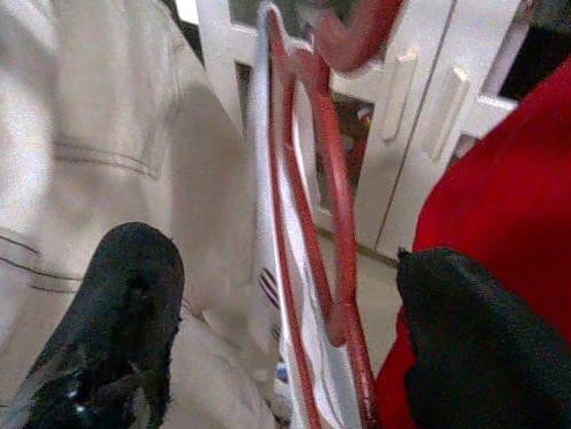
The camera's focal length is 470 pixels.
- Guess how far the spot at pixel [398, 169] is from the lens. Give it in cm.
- 77.3 cm or so.
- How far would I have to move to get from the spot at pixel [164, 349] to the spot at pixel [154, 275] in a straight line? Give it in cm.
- About 1.3 cm.
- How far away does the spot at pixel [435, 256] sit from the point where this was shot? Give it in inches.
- About 3.7 in.
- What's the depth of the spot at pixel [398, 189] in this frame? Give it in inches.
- About 31.7 in from the camera.
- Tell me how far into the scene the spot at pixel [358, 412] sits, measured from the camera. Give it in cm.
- Roughly 10.5 cm.
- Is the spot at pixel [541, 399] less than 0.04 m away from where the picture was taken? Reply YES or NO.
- NO
